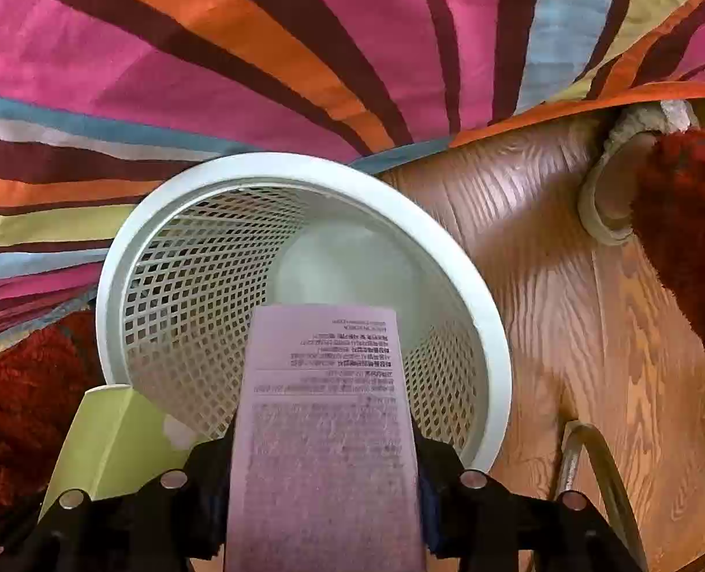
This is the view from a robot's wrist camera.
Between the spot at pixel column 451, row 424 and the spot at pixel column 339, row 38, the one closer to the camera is the spot at pixel column 339, row 38.
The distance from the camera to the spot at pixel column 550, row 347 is 13.4in.
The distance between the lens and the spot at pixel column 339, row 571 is 2.3in.
